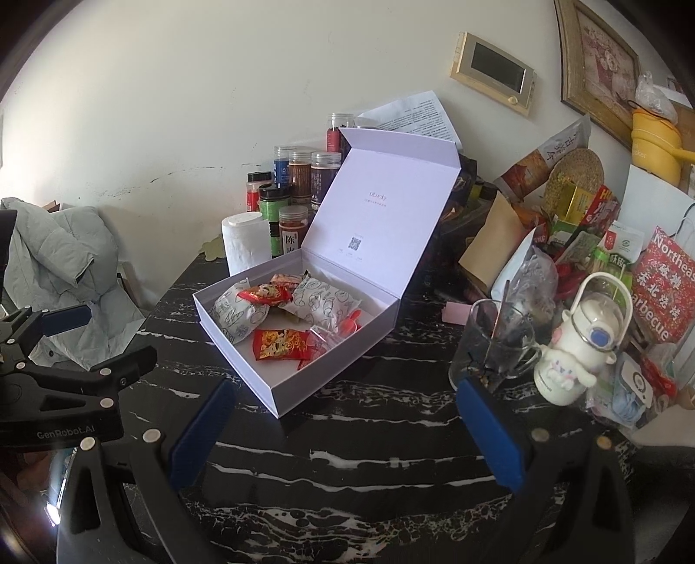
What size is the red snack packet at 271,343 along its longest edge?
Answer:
3.0 in
